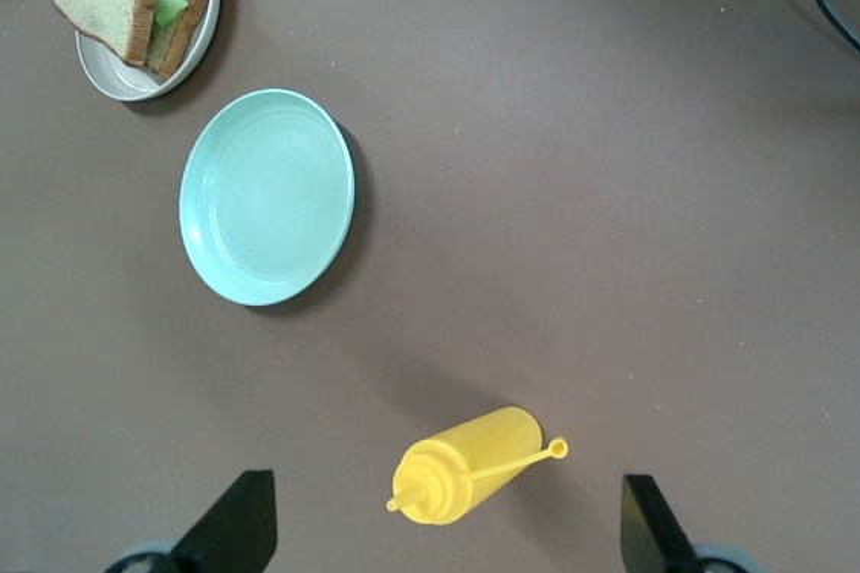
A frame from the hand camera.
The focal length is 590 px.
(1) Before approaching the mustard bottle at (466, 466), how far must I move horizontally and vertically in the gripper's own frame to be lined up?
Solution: left 0.2 cm; down 6.7 cm
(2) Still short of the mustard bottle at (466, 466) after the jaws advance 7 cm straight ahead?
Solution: yes
